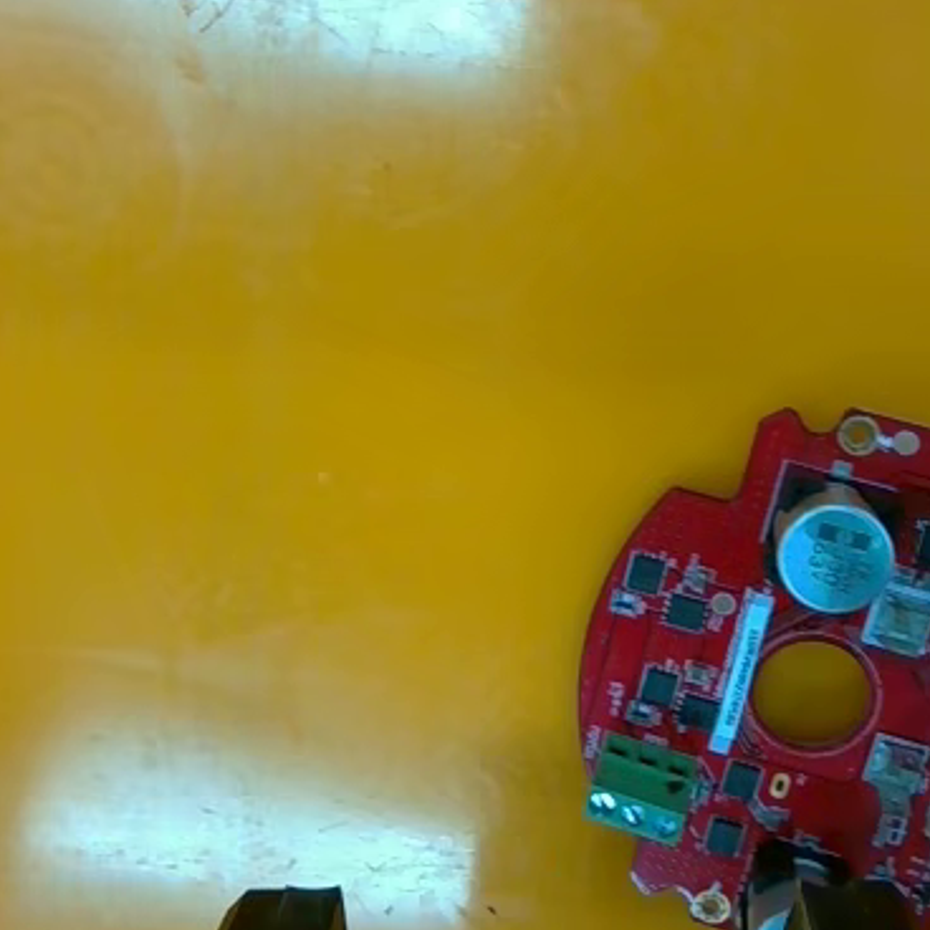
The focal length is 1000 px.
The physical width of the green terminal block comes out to 1.5 cm.
